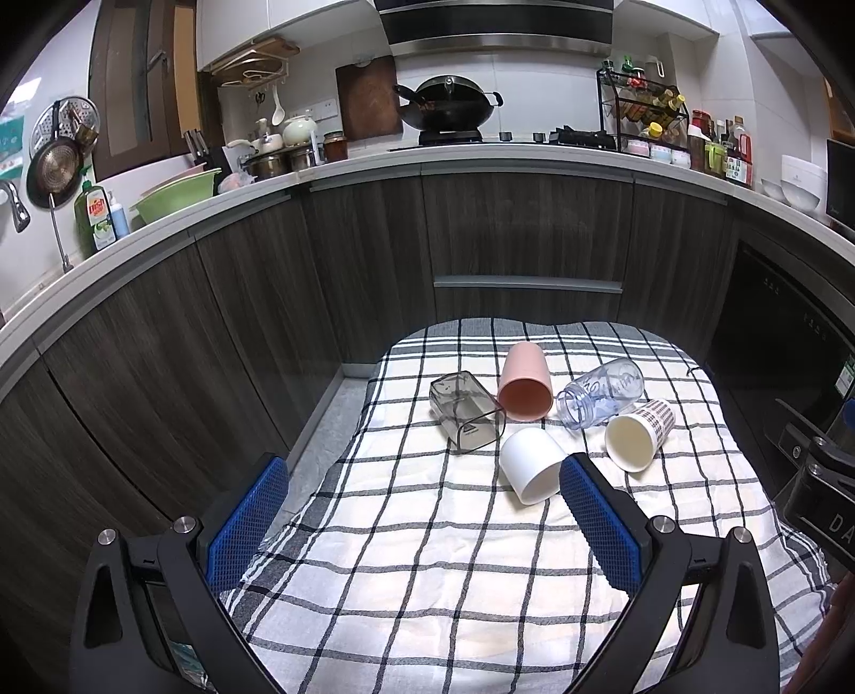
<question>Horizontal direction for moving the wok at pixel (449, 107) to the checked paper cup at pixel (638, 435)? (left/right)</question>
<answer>Right.</answer>
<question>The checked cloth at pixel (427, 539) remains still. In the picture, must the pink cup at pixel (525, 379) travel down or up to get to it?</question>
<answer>Down.</answer>
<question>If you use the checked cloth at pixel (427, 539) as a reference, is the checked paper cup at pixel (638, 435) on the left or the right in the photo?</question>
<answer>Right.</answer>
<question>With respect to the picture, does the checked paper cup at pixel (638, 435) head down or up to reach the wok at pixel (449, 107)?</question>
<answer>Up.</answer>
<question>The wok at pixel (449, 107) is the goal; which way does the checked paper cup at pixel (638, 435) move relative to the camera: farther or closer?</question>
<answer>Farther.</answer>
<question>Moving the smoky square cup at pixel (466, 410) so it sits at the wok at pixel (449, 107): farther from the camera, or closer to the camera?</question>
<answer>Farther.</answer>
